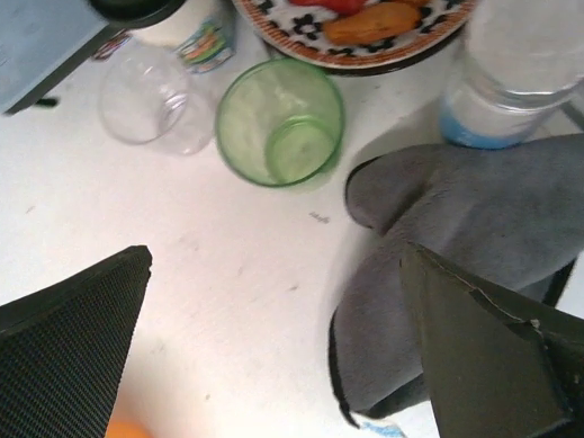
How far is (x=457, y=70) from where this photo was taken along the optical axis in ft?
0.741

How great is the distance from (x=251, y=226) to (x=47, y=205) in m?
0.203

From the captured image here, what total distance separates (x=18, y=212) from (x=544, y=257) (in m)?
0.437

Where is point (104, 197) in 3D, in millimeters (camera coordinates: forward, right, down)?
(394, -171, -19)

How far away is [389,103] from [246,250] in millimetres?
164

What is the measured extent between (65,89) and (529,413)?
45.8cm

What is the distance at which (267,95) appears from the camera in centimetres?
31.2

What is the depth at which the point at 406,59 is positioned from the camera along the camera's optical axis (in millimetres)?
304

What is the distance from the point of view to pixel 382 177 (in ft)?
1.008

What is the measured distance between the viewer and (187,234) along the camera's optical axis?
37.4cm

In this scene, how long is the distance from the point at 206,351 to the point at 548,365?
32.0 centimetres

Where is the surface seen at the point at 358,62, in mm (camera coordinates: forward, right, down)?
(310, 47, -110)

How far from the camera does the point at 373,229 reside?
0.322 meters

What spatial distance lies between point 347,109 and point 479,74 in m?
0.166

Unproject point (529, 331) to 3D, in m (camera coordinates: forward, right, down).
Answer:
(0.079, 0.041, 0.020)

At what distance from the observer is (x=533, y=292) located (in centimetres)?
30.0

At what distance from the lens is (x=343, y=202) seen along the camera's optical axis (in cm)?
35.0

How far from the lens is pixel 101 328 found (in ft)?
0.364

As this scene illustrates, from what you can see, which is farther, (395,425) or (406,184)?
(395,425)

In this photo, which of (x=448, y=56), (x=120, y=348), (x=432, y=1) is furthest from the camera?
(x=448, y=56)

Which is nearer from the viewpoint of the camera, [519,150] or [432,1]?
[519,150]

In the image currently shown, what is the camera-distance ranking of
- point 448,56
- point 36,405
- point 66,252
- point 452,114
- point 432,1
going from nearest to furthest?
point 36,405, point 452,114, point 432,1, point 448,56, point 66,252

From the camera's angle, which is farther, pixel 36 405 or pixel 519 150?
pixel 519 150
